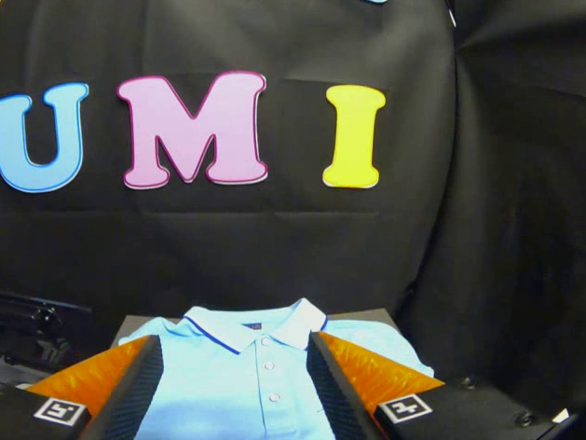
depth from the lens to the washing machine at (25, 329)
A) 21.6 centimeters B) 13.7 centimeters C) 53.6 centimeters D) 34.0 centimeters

D

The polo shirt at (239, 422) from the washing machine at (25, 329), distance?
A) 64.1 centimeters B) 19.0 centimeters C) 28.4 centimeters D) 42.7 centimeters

D

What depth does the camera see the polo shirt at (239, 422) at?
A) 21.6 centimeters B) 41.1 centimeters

A

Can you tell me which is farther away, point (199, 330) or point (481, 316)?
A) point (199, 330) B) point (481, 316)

B

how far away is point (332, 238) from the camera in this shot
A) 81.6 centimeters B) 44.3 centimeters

A

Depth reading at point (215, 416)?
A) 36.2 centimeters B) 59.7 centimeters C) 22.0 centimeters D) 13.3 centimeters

C

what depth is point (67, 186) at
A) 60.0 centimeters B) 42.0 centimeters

A

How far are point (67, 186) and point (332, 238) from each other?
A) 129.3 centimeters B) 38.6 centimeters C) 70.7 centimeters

C

